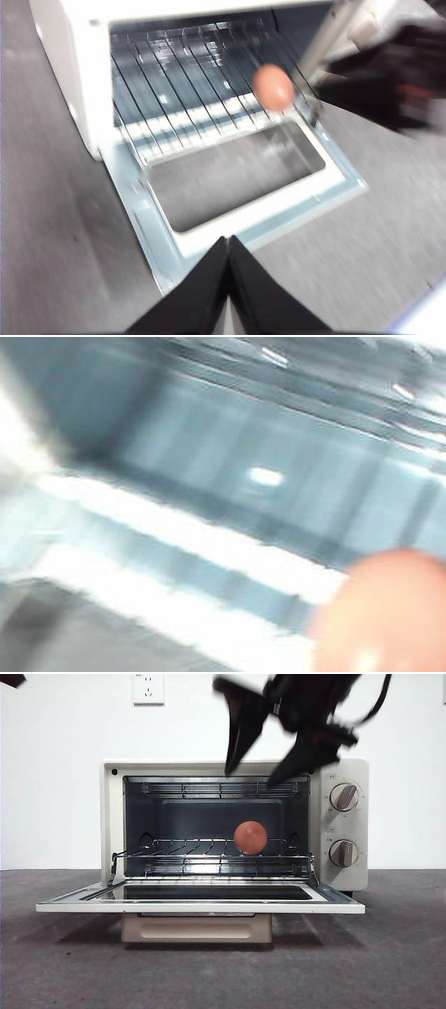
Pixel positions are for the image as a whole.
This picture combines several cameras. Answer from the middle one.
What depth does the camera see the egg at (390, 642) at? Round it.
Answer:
20 cm
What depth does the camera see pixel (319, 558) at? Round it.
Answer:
29 cm
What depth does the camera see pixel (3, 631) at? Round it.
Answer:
33 cm
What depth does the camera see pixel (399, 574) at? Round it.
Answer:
21 cm
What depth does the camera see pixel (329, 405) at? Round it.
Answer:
33 cm
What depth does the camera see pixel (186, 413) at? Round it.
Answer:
35 cm
